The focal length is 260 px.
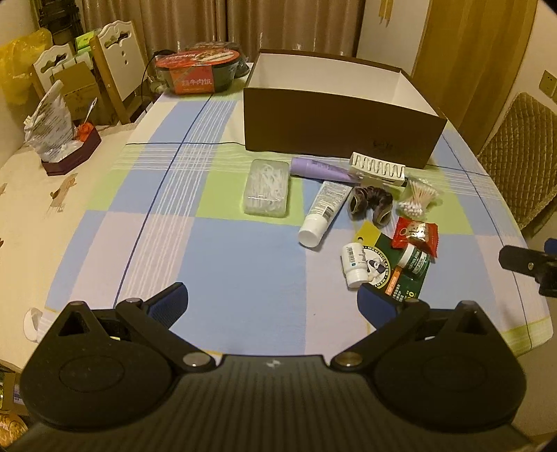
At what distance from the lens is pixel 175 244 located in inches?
12.20

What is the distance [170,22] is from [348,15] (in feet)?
3.568

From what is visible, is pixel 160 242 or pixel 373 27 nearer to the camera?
pixel 160 242

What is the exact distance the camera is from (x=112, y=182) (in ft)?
1.229

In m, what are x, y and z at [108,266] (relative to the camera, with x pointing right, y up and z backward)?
(-0.212, -0.057, -0.282)

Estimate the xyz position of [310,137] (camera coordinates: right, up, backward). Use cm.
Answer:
(6.0, 13.8, -40.5)

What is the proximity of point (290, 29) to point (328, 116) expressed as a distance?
1375 millimetres

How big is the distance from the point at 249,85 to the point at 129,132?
794 mm

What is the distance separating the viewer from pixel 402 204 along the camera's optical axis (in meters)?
0.343

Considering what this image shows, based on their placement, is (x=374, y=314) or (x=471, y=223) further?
(x=471, y=223)

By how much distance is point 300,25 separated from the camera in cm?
124.4

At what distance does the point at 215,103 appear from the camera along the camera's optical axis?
1.764 ft

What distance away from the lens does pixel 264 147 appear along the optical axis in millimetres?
426

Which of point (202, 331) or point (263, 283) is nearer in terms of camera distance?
point (202, 331)

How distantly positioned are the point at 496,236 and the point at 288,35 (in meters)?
1.574

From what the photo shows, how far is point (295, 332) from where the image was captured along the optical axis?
0.822 feet

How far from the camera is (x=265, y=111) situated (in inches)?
14.57

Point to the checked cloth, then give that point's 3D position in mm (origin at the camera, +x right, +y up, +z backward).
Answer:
(243, 271), at (-34, -57, -293)
